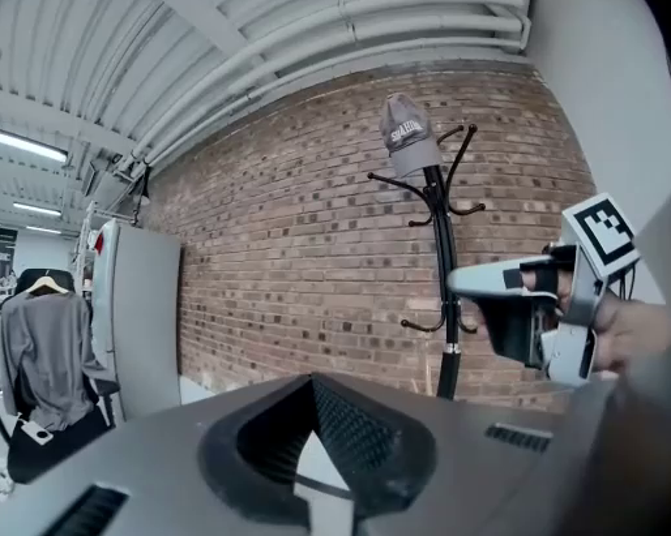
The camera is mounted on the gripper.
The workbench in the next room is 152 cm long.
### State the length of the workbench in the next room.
152 cm

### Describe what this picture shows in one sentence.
A wide-angle view from a gripper shows a black coat stand with a grey cap on it in front of a brick wall, with a hand holding another gripper-like device on the right and a grey top on a hanger at the left.

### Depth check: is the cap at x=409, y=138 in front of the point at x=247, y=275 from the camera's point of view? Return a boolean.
true

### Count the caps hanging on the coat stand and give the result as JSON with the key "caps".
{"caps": 1}

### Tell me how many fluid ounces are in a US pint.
There are 16 US fluid ounces in a US pint.

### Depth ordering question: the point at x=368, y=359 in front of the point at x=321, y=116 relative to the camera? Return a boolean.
true

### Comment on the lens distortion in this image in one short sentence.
The image has strong fisheye distortion that makes straight lines look curved.

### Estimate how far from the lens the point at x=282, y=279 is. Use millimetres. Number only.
1036

